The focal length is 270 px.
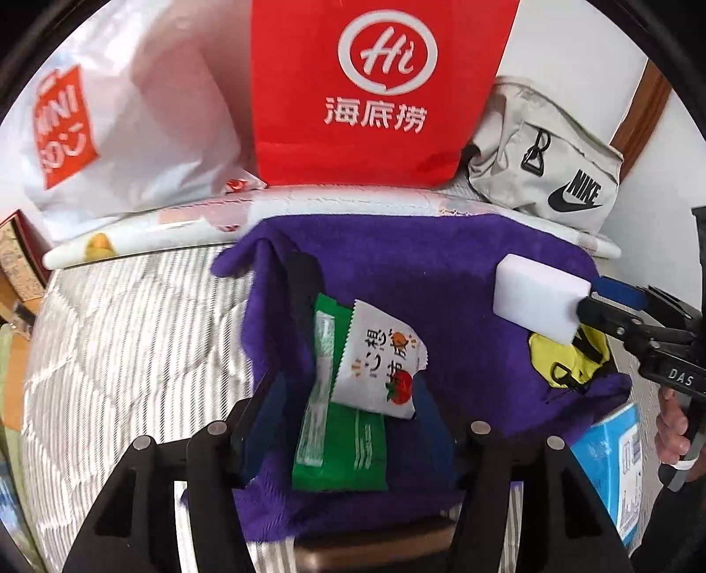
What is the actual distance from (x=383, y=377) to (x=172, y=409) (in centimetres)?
14.5

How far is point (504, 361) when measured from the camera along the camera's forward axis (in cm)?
19.7

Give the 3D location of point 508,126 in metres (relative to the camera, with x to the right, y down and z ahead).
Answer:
(0.190, -0.214, 0.227)

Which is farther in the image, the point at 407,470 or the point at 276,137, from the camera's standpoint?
the point at 276,137

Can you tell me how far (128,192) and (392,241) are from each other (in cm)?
23.1

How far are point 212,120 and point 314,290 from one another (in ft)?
0.593

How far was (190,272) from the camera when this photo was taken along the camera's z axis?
20.0 cm

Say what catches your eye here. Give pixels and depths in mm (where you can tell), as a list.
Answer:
- purple towel (397, 273): 220 mm
- white snack sachet (380, 361): 163 mm
- green packet (340, 449): 135 mm
- white plastic bag (133, 119)

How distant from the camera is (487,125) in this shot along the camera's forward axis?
0.244 meters

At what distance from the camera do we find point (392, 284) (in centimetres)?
21.5

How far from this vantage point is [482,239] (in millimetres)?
227

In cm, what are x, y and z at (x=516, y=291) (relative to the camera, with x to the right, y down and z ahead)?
(13.5, -1.2, 18.9)

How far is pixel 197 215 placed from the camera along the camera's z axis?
18.7 cm

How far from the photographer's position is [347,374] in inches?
5.97

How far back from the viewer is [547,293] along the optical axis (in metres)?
0.169

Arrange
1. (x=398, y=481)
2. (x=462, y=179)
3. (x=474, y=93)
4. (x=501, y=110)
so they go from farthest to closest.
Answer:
(x=462, y=179), (x=501, y=110), (x=474, y=93), (x=398, y=481)

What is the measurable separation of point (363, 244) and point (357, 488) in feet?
0.567

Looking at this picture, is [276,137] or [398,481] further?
[276,137]
